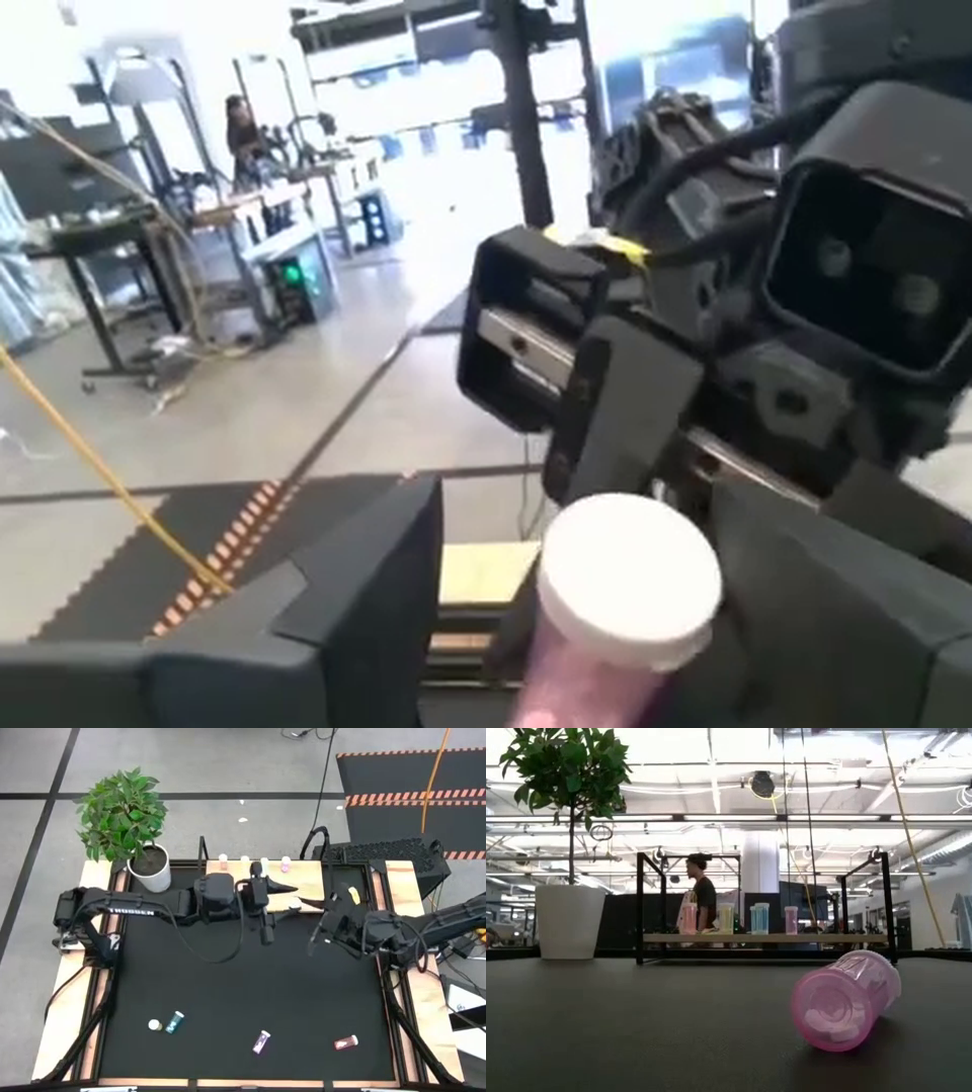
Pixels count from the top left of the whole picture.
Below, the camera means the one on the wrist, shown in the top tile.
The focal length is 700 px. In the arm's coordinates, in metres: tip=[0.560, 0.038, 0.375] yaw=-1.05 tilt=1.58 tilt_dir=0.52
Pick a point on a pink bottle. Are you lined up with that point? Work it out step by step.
Pink bottle: at (630, 580)
Going straight down, the gripper lands at: (575, 515)
Offset right in the picture: about 0.005 m
Offset up in the picture: about -0.015 m
Picture right, in the arm's axes = (cos(yaw), sin(yaw)) = (cos(-1.05), sin(-1.05)) = (0.498, -0.867)
Picture up, in the arm's axes = (-sin(yaw), cos(yaw)) = (0.867, 0.498)
Move = offset right * picture right + offset up * picture up = 0.005 * (0.498, -0.867) + (-0.015) * (0.867, 0.498) = (-0.011, -0.012) m
Target = tip + move = (0.560, 0.038) + (-0.011, -0.012) = (0.549, 0.026) m
Length of the move = sqrt((-0.011)^2 + (-0.012)^2) = 0.016 m
Lined up (within 0.02 m)? 0.016 < 0.02, so yes
